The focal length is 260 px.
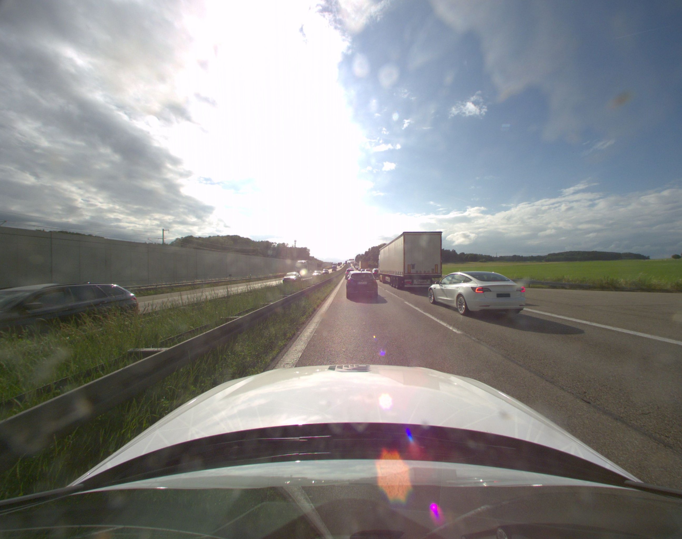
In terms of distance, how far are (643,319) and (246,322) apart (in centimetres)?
1060

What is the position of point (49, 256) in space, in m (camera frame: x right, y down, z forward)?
(-24.56, -0.90, 21.14)

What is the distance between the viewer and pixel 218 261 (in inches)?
1901

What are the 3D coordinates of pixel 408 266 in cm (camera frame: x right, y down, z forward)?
(419, -7, 1705)

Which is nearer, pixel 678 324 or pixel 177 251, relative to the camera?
pixel 678 324

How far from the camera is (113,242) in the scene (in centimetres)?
2696

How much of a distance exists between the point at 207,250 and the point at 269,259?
1364 inches

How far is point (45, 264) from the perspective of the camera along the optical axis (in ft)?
68.4

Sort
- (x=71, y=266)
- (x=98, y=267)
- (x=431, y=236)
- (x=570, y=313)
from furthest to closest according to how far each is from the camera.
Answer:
(x=98, y=267), (x=71, y=266), (x=431, y=236), (x=570, y=313)

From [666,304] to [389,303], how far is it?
35.2 feet

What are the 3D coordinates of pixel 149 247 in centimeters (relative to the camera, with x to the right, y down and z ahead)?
(-2440, -248, 3171)

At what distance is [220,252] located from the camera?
162ft

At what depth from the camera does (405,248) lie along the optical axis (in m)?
16.9

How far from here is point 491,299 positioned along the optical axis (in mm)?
7678

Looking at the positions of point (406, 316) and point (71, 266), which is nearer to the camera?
point (406, 316)

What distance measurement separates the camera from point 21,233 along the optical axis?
763 inches

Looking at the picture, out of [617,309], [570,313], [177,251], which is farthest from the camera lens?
[177,251]

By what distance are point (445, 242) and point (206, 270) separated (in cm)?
4107

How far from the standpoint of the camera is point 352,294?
14.1m

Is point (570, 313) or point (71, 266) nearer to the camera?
point (570, 313)

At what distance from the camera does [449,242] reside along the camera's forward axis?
16974 millimetres

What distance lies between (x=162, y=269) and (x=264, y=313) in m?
35.7

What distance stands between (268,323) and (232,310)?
83 cm
